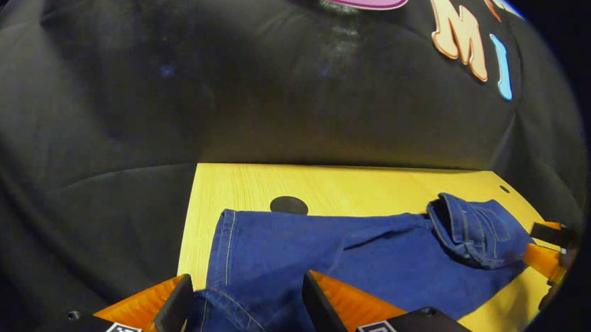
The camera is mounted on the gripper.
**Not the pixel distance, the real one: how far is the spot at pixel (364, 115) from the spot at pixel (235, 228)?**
around 31.2 centimetres

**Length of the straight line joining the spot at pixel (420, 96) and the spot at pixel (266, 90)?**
around 31.5 centimetres

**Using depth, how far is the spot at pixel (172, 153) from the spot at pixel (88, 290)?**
around 43.0 centimetres

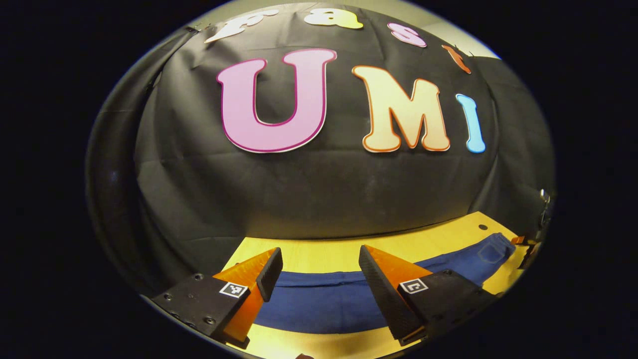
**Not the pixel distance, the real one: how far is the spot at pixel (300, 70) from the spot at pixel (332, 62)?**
around 9.5 centimetres

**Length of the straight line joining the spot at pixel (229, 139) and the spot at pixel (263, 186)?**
around 19.7 centimetres

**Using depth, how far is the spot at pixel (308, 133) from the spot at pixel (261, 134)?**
around 13.4 centimetres

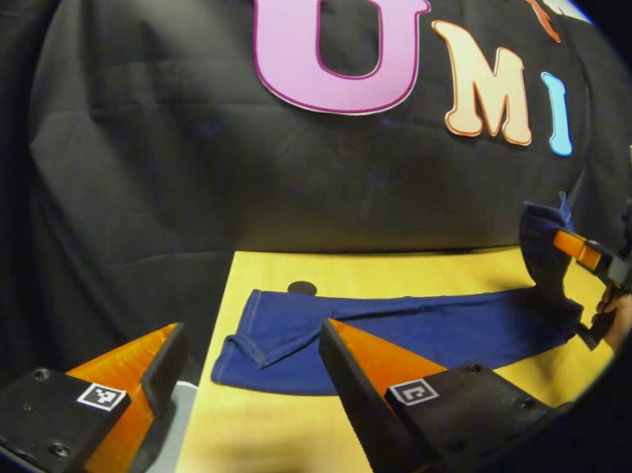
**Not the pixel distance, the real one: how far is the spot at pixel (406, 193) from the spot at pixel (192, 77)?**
around 47.3 centimetres

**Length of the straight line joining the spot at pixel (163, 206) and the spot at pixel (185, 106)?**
around 23.2 centimetres

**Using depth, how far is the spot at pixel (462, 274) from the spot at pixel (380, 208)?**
around 27.9 centimetres

